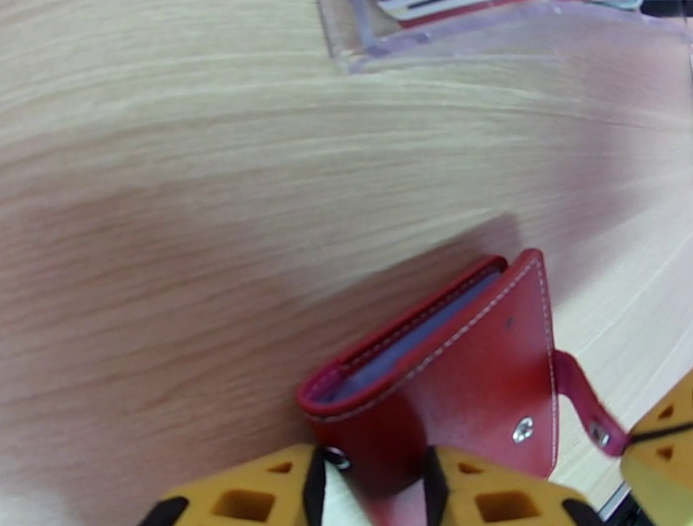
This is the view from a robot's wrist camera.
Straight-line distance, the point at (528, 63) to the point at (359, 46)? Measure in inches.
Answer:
2.6 inches.
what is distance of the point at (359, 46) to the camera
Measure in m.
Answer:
0.087 metres.
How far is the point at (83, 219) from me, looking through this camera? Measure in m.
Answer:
0.065 metres.
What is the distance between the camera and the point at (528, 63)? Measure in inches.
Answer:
4.6 inches.
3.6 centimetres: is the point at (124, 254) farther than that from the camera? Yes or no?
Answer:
Yes.
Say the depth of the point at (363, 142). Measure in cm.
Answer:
9.2 centimetres.
